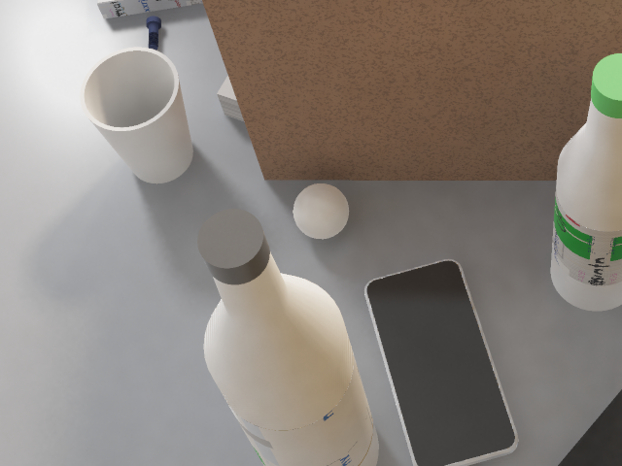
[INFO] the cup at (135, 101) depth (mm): 909
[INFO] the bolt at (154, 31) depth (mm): 977
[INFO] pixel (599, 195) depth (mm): 694
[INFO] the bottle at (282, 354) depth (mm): 601
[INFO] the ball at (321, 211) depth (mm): 845
